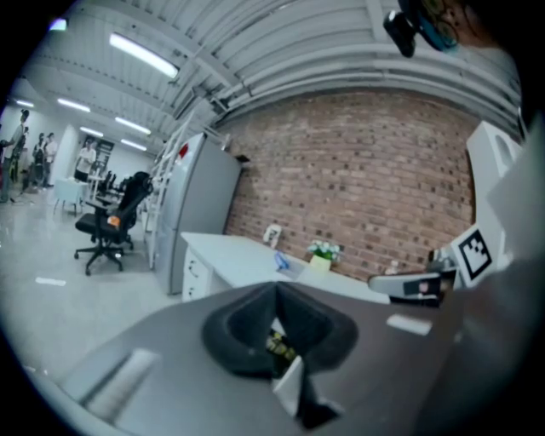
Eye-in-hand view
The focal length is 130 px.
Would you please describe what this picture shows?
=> A fisheye view of an indoor workspace with a brick wall, a white counter, a grey fridge-like cabinet, an office chair and some people in the background.
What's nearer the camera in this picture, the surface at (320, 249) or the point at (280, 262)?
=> point at (280, 262)
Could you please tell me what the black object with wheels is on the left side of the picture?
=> It is an office chair.
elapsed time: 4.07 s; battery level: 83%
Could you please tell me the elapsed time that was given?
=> 4.07 s
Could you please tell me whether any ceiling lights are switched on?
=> Yes, several are on.
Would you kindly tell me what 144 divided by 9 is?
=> 16
